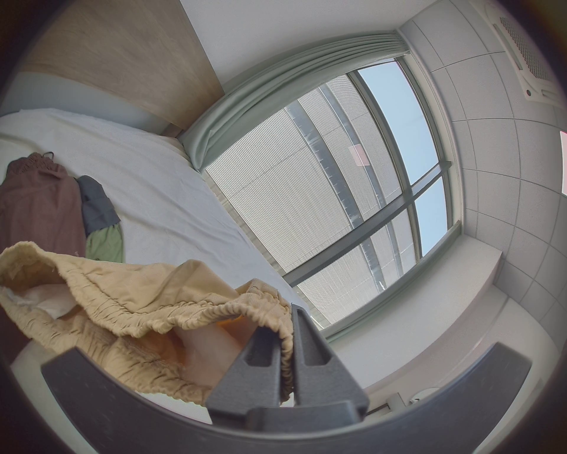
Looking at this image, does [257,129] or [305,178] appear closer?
[257,129]

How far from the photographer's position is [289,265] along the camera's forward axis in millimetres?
1528

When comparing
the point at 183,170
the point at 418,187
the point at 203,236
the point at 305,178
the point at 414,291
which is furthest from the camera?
the point at 414,291

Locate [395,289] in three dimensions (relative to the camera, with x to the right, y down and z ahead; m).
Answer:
(1.406, 0.776, 1.566)

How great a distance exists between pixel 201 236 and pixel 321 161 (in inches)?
42.82

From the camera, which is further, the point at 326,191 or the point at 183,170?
the point at 326,191

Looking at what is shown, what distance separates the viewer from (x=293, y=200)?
129.8 centimetres

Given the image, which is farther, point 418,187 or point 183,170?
point 418,187

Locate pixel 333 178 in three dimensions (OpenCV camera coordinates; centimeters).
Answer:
(44.8, -43.5, 129.1)

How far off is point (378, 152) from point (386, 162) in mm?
150

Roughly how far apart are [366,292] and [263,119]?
2126 millimetres

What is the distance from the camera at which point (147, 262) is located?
0.319 meters

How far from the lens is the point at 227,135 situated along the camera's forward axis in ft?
3.054

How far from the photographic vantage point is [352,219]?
1470 mm

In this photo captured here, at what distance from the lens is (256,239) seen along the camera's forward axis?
1359 mm

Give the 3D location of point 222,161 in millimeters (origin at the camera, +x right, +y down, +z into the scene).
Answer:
(-468, -511, 1083)

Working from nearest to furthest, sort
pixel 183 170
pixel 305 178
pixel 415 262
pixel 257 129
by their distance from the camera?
pixel 183 170, pixel 257 129, pixel 305 178, pixel 415 262

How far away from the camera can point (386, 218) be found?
136.6 centimetres

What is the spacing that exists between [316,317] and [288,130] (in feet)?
6.548

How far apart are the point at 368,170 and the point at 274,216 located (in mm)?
1020

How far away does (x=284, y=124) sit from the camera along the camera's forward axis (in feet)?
3.497

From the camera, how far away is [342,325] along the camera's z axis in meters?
1.615

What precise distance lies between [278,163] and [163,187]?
2.852 ft
